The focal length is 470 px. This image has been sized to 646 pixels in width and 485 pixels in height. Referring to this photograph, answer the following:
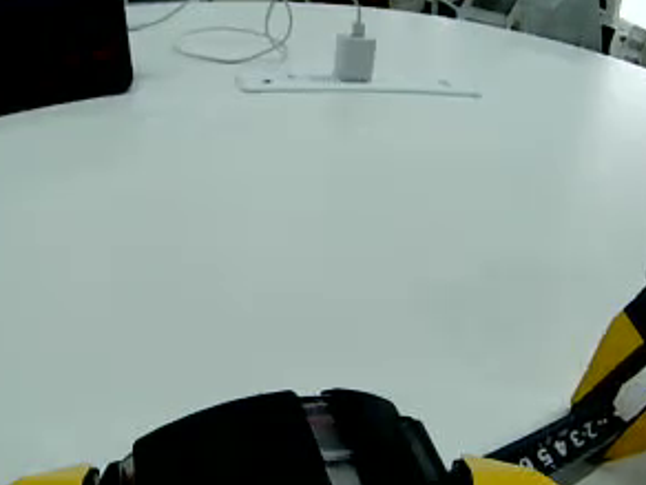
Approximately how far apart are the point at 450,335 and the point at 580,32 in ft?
6.33

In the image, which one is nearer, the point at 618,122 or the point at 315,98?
the point at 315,98

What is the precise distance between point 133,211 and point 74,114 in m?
0.18

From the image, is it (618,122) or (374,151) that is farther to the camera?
(618,122)

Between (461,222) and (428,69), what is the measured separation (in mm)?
362

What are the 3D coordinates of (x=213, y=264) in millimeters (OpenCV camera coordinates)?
(-57, 12, 239)

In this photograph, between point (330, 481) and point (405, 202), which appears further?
point (405, 202)

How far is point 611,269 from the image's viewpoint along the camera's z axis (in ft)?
0.93

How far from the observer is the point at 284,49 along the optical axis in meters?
0.58

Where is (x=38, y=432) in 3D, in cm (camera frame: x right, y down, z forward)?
(-11.0, 7.5, 14.9)

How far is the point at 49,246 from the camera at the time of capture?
23.2 centimetres

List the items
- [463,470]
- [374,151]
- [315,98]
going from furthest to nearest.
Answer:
[315,98] → [374,151] → [463,470]

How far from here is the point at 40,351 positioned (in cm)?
17.9

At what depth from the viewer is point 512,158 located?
1.303 feet

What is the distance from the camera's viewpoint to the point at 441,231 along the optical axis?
289mm

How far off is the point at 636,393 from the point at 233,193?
26.5cm

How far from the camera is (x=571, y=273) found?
0.27m

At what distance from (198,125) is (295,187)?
11.9 cm

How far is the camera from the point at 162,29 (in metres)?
0.63

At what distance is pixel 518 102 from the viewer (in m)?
0.54

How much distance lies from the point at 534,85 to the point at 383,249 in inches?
20.51

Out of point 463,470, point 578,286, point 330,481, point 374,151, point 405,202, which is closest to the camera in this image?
point 330,481

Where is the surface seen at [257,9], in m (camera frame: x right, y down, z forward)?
(-0.118, -0.433, 0.798)
